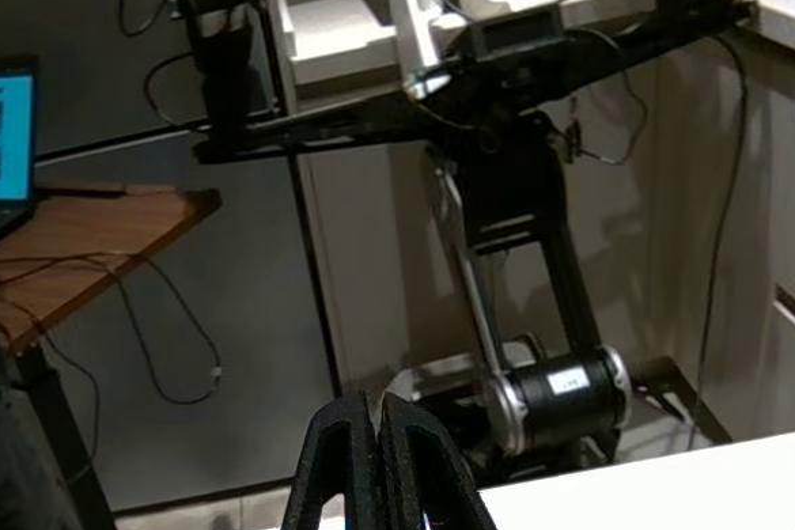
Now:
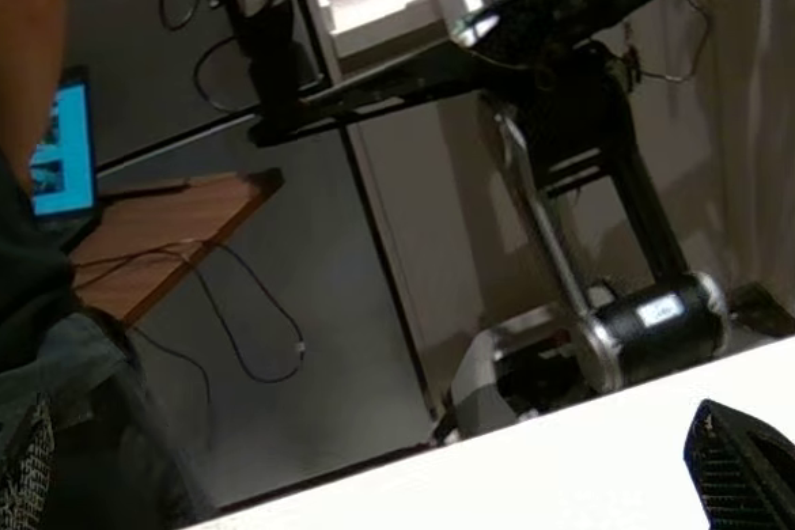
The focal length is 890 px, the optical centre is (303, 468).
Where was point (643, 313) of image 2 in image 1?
[552, 380]
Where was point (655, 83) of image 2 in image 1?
[591, 160]
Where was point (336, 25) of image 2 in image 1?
[297, 51]
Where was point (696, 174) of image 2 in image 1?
[624, 246]
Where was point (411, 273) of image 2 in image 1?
[342, 304]
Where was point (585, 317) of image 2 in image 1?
[497, 376]
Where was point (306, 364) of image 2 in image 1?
[228, 379]
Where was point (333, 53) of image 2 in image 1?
[291, 79]
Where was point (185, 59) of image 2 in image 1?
[139, 65]
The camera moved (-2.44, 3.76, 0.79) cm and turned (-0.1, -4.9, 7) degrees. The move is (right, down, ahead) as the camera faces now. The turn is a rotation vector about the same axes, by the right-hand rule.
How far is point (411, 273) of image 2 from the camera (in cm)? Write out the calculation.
Same point in image 1: (342, 304)
Lens distortion: small
With the camera's turn undone = (342, 304) rotated by (0.1, 4.9, -7) degrees = (398, 293)
Parallax in y = 293 - 273 = 20 px
Pixels from centre = 293 - 468 = -175 px
Depth = (focal length × move down - pixels from centre × move ahead) / parallax = (890 × 3.76 - (-175) × 0.79) / 20 = (3346.4 - (-138.25)) / 20 = 3484.65 / 20 = 174.2 cm
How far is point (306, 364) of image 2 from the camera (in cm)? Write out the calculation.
Same point in image 1: (228, 379)
Lens distortion: small
With the camera's turn undone = (228, 379) rotated by (0.1, 4.9, -7) degrees = (294, 383)
Parallax in y = 383 - 364 = 19 px
Pixels from centre = 383 - 468 = -85 px
Depth = (focal length × move down - pixels from centre × move ahead) / parallax = (890 × 3.76 - (-85) × 0.79) / 19 = (3346.4 - (-67.15)) / 19 = 3413.55 / 19 = 179.7 cm
